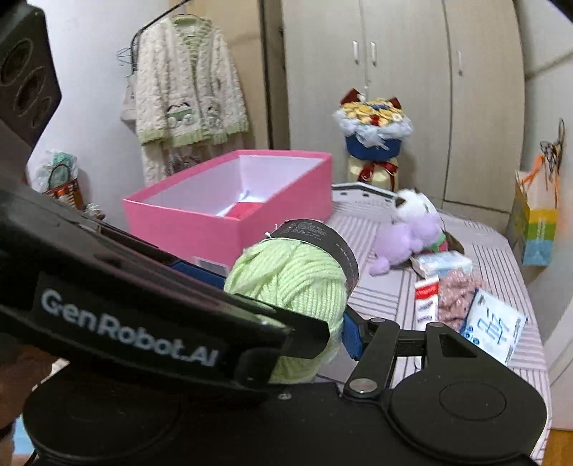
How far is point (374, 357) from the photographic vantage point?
0.072m

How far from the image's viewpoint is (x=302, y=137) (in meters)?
1.106

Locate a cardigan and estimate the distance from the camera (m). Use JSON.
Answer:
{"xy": [186, 89], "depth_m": 0.934}

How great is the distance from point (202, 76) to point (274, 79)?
37.6 cm

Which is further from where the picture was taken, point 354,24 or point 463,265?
point 354,24

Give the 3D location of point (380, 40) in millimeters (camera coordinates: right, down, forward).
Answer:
(376, -822, 758)

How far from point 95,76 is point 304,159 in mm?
1475

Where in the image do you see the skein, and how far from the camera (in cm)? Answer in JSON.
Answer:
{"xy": [297, 283], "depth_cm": 11.7}

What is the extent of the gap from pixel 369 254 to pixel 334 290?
0.272 m

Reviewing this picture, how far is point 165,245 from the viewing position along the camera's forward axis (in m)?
0.301

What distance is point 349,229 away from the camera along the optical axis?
1.458 feet

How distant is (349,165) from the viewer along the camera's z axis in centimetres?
93.2

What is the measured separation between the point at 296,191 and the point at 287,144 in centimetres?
109.4

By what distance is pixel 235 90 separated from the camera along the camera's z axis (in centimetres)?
109.9

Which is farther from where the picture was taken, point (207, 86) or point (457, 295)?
point (207, 86)

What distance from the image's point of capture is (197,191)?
1.437ft

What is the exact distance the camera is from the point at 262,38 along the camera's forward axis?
74.8cm

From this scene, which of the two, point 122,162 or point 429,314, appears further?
point 122,162

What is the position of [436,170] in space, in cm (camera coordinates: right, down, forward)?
(62.0, -32.6, 93.1)
